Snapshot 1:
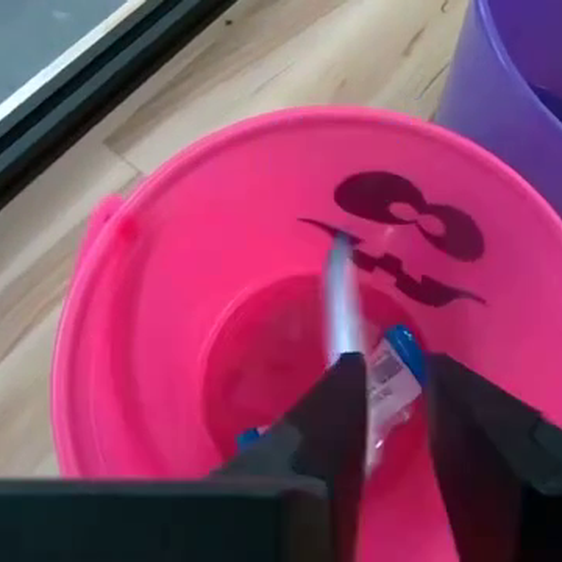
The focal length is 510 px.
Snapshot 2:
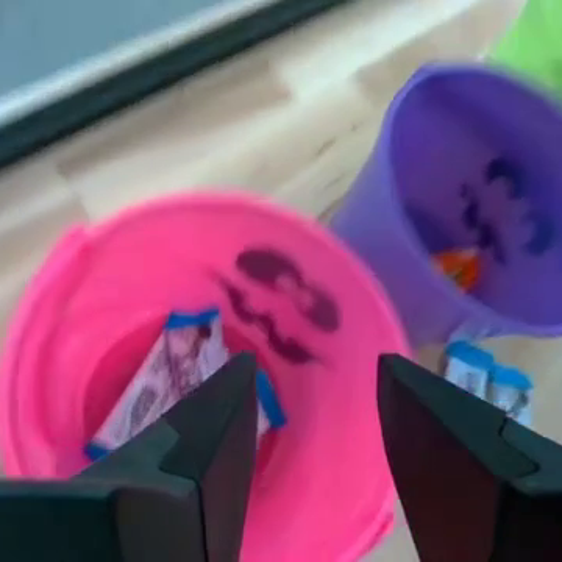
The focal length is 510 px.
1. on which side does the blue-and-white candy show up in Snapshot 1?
right
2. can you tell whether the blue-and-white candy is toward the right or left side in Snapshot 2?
left
